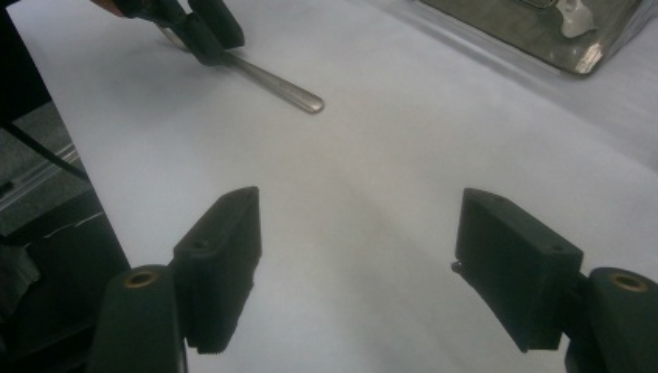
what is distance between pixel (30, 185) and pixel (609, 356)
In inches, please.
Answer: 60.2 in
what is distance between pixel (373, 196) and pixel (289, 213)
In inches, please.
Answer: 1.9 in
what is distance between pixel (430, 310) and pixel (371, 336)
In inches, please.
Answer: 1.2 in
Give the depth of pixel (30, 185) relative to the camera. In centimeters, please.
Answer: 114.8 cm
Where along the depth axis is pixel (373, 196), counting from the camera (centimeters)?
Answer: 18.8 cm
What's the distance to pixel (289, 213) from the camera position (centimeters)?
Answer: 19.1 cm
